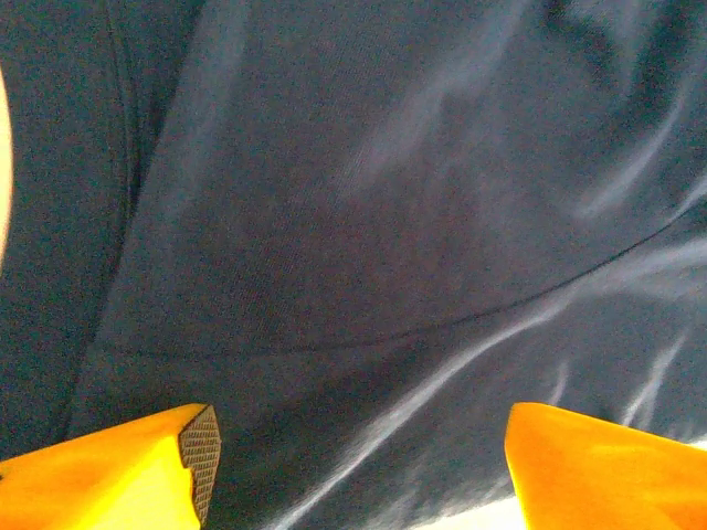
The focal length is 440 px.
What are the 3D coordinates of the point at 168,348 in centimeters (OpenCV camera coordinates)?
(-4.6, 2.1, 10.6)

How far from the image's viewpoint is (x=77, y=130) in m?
0.10

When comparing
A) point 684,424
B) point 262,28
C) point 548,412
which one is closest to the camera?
point 548,412

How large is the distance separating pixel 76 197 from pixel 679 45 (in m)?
0.19

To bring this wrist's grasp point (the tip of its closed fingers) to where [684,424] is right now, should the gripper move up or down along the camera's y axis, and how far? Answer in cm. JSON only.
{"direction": "down", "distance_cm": 3.3}

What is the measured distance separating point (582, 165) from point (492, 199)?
0.126ft

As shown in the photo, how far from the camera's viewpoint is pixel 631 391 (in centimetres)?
16.2

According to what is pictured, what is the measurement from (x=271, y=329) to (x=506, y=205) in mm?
83

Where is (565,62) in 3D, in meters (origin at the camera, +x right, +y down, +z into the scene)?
(0.069, -0.066, 0.140)

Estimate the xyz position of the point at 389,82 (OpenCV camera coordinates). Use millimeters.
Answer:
(10, -51, 121)

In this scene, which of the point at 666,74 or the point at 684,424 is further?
the point at 684,424

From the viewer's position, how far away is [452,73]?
128mm

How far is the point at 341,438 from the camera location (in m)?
0.12

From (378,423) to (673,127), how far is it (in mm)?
148

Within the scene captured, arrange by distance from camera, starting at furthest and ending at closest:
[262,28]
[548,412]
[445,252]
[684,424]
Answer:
[684,424], [445,252], [262,28], [548,412]

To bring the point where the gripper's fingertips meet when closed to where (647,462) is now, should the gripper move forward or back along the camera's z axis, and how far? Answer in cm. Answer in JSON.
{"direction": "back", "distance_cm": 2.4}

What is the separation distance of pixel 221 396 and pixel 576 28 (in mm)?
155

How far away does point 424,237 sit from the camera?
0.427ft

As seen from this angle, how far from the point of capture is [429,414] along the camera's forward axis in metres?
0.14

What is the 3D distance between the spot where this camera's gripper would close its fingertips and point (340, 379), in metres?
0.03

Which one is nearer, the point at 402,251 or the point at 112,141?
the point at 112,141

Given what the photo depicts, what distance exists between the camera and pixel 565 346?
0.493 feet

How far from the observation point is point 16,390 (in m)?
0.10

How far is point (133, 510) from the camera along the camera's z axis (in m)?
0.06

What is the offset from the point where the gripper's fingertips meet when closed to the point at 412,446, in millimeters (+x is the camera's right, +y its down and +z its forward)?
(17, 23, 43)

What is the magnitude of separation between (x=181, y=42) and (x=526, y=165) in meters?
0.11

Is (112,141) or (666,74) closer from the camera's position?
(112,141)
